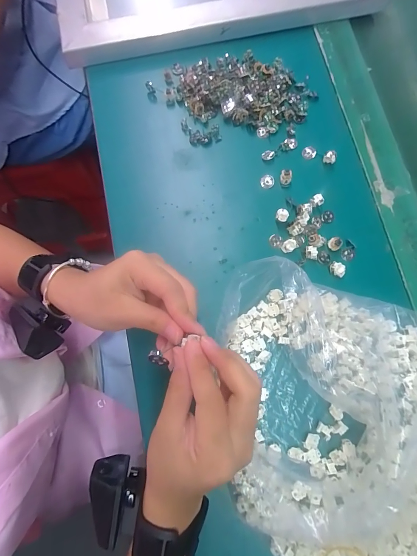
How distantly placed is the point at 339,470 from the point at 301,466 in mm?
36

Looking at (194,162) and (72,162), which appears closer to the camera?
(194,162)

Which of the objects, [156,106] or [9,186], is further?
[9,186]

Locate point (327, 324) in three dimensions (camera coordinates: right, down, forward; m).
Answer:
(0.123, 0.048, 0.325)

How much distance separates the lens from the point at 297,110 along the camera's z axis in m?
0.39

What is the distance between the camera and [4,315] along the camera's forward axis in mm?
316

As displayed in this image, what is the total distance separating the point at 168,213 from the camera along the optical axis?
36.7 centimetres

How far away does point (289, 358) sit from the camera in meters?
0.33

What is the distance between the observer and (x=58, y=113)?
1.941 feet

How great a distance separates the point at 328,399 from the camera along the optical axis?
0.32m

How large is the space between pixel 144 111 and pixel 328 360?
1.206ft

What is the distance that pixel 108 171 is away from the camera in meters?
0.37

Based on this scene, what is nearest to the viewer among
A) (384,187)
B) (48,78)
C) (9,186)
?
(384,187)

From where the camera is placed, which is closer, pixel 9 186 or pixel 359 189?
pixel 359 189

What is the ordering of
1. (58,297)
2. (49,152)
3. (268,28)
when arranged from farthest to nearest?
(49,152) → (268,28) → (58,297)

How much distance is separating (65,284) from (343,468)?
305 mm

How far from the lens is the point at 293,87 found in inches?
15.52

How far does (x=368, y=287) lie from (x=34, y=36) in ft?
2.13

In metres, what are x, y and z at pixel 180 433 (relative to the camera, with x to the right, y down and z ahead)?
(-0.019, 0.104, 0.211)

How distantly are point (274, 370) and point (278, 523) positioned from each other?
130 mm

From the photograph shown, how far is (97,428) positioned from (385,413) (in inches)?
13.68

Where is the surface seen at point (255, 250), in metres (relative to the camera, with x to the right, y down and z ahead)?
(0.053, -0.031, 0.353)

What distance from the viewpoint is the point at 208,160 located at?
384mm
